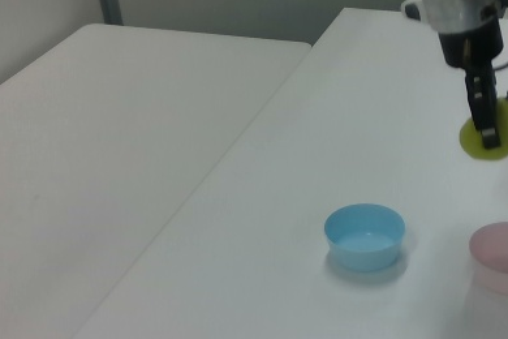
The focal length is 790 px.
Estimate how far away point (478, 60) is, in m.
0.981
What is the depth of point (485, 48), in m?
0.973
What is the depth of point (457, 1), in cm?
93.0
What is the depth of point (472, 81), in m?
0.999
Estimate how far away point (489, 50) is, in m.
0.976
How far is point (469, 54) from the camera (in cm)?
97.6
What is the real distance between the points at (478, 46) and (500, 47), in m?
0.038
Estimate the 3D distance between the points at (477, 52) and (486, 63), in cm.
2.0
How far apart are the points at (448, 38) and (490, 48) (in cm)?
5.2
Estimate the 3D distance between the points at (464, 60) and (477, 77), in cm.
2.8
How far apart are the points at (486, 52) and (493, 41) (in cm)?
1.6
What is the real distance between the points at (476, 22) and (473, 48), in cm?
3.7
